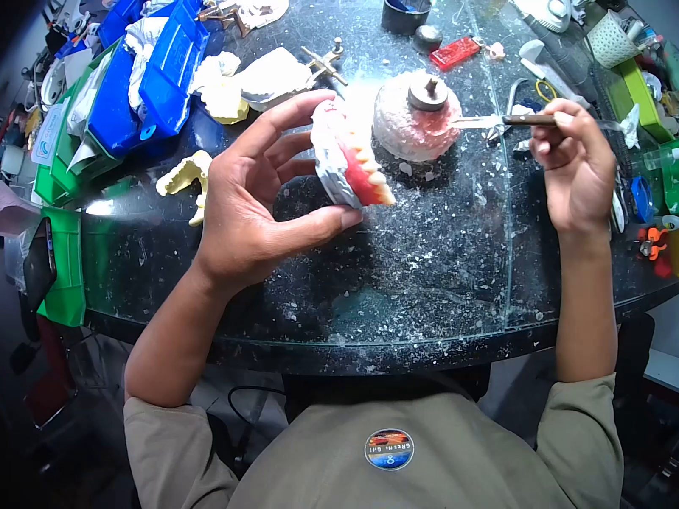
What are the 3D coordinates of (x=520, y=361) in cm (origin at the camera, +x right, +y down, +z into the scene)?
(82.9, 51.5, 92.6)

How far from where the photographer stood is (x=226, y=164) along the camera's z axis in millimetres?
133

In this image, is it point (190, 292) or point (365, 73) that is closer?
point (190, 292)

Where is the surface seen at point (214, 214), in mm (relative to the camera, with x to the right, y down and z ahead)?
(-75, -23, 141)

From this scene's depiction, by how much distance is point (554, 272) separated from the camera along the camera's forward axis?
215mm

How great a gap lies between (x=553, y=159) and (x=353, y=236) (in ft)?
0.664

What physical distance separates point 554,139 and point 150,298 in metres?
0.443

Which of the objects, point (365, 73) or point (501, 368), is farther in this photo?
point (501, 368)

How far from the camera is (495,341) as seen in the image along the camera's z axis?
223mm

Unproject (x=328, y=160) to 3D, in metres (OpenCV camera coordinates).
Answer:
(-0.006, -0.049, 0.131)

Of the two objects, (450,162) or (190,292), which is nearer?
(190,292)

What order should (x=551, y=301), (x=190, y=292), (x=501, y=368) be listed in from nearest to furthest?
(x=190, y=292), (x=551, y=301), (x=501, y=368)

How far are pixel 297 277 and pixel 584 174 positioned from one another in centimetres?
24.9

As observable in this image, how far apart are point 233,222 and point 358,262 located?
0.385 feet

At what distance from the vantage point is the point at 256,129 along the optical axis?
13.3cm

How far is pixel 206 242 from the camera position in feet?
0.491

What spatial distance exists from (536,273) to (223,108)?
0.358 meters

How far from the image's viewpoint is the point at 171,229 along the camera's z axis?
9.09 inches

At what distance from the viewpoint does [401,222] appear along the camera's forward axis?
0.728 ft

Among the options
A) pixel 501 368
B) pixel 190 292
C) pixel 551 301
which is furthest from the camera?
pixel 501 368

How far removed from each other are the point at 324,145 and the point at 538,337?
291 millimetres

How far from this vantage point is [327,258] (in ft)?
0.740

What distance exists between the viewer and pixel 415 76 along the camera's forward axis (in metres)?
0.159
